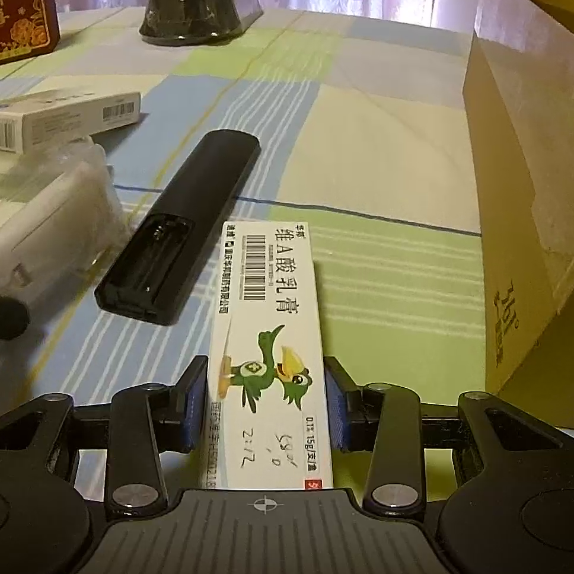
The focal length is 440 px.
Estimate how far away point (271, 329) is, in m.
0.138
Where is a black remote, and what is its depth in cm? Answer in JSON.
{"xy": [183, 230], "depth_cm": 21.4}
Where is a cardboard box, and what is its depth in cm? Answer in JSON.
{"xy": [563, 207], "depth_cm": 11.7}
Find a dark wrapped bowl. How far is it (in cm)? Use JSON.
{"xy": [195, 5], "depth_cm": 42.8}
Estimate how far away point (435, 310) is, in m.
0.193
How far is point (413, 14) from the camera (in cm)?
120.6
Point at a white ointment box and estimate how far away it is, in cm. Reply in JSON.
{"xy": [269, 325], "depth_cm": 13.9}
